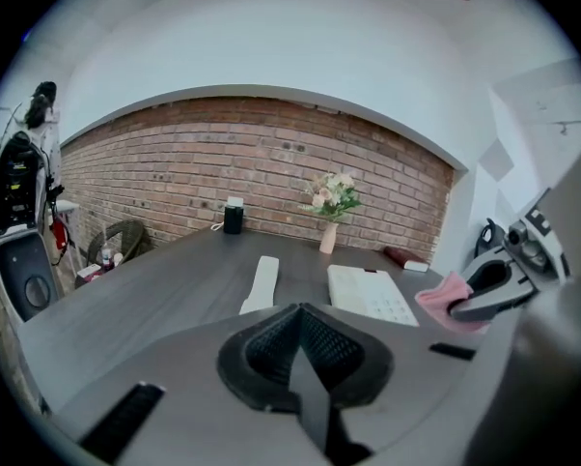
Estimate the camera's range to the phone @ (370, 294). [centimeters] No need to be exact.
25 cm
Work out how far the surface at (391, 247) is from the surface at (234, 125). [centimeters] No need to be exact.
108 cm
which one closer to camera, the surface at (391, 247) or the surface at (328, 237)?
The surface at (328, 237)
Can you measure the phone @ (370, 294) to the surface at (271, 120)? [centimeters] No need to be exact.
81 cm
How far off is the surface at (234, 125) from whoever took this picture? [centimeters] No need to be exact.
62 cm
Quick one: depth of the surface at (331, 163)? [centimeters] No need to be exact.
66 cm
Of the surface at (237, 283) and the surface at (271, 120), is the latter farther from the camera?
Yes
